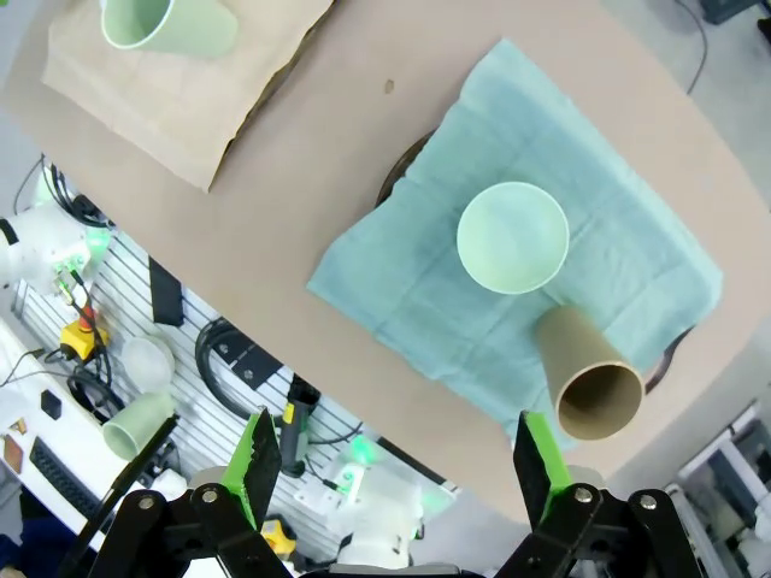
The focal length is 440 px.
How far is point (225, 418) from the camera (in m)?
0.790
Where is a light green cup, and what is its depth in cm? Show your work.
Pixel: (512, 228)
Endpoints: (473, 278), (552, 198)
Size in pixels = √((552 - 473)² + (278 - 198)²) = 112 px
Actual size ≈ 11.3 cm
Distance from the camera = focal length · actual size / size in pixels = 440 · 11.3 / 112 = 44.4 cm
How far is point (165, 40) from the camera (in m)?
0.304
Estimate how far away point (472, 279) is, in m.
0.487
